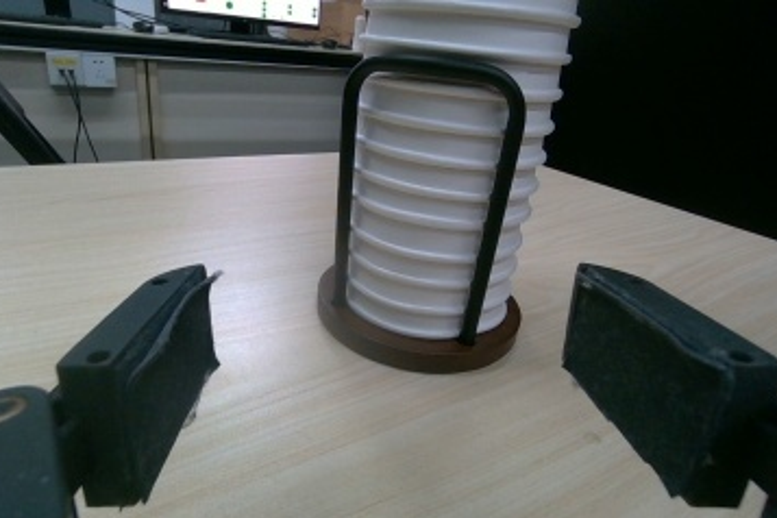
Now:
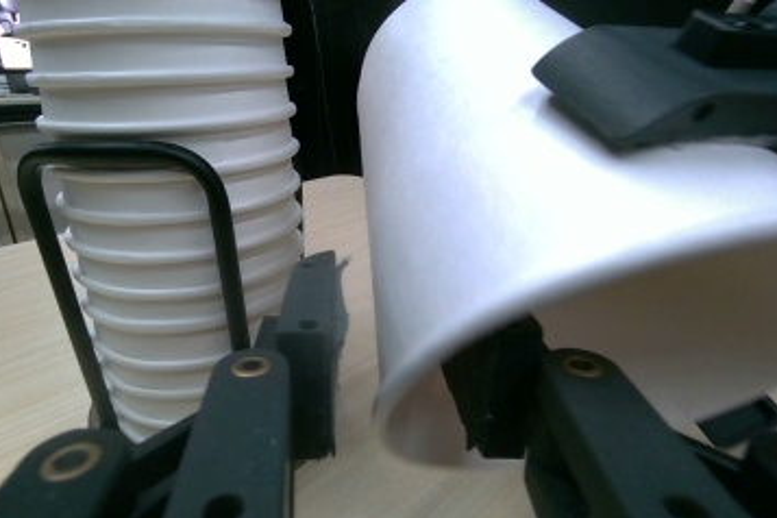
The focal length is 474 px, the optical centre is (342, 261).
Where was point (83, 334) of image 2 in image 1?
[347, 219]
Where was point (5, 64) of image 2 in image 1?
[170, 5]
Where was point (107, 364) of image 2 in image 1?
[357, 248]
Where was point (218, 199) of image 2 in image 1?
[518, 117]
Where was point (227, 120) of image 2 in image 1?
[534, 55]
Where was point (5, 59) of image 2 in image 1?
[171, 2]
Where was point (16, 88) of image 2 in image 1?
[172, 27]
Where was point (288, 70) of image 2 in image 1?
[576, 21]
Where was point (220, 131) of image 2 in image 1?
[527, 64]
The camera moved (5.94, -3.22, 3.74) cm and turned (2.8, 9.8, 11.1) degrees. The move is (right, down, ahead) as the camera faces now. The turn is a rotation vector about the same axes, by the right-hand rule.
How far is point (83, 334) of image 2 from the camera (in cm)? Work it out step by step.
Same point in image 1: (347, 219)
Lens distortion: small
Without the rotation = (347, 219) rotated by (-2.8, -9.8, -11.1) degrees = (260, 249)
Parallax in x = 260 − 83 = 177 px
Pixels from centre = 260 − 342 = -82 px
Depth = (focal length × move right − pixels from centre × move ahead) ÷ parallax = (474 × 5.94 − (-82) × 3.74) ÷ 177 = (2815.56 − (-306.68)) ÷ 177 = 3122.24 ÷ 177 = 17.6 cm
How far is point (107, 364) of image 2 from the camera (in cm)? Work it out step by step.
Same point in image 1: (357, 248)
Lens distortion: small
Without the rotation = (357, 248) rotated by (-2.8, -9.8, -11.1) degrees = (275, 276)
Parallax in x = 275 − 107 = 168 px
Pixels from centre = 275 − 342 = -67 px
Depth = (focal length × move right − pixels from centre × move ahead) ÷ parallax = (474 × 5.94 − (-67) × 3.74) ÷ 168 = (2815.56 − (-250.58)) ÷ 168 = 3066.14 ÷ 168 = 18.3 cm
